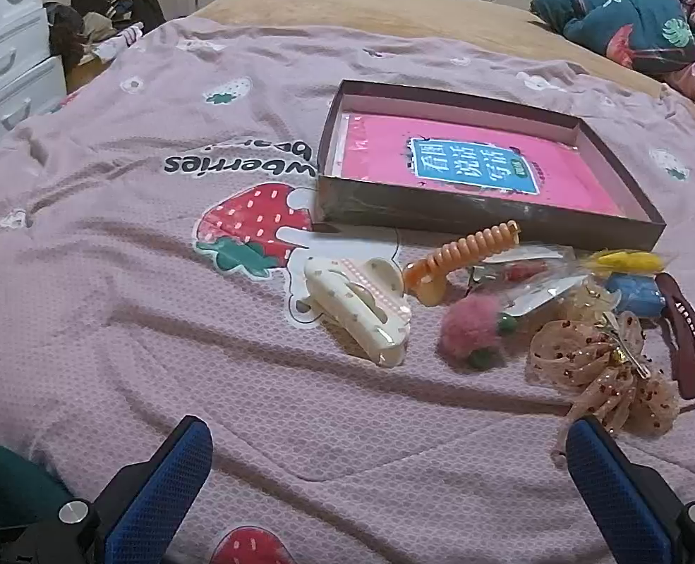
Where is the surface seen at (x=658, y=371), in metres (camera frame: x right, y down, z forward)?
(0.185, 0.052, 0.207)

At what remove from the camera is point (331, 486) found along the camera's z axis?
0.19m

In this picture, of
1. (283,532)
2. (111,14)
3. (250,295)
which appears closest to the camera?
(283,532)

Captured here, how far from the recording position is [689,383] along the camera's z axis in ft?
0.73

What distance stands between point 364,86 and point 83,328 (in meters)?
0.39

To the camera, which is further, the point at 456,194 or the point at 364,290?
the point at 456,194

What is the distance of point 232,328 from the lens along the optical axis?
0.24m

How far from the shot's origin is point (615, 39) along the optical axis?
0.98m

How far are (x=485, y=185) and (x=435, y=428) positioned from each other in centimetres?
25.2

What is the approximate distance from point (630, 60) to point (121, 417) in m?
1.43

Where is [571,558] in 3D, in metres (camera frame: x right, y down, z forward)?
(0.115, 0.146, 0.172)

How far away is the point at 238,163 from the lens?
1.243ft

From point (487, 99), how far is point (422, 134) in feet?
0.34

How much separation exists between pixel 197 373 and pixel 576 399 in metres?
0.21

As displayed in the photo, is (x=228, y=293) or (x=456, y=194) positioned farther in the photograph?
(x=456, y=194)

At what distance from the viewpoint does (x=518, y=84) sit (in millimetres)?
589

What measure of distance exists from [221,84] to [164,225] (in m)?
0.29

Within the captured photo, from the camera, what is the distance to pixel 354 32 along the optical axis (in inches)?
27.68

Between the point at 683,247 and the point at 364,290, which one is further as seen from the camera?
the point at 683,247

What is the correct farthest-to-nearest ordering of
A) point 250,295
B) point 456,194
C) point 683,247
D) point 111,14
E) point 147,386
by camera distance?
point 111,14 > point 683,247 > point 456,194 > point 250,295 > point 147,386

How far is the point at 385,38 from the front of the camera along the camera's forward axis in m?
0.70

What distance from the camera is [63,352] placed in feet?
0.74

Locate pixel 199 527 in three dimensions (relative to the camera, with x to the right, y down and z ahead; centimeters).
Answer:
(-7.3, 11.5, 17.4)
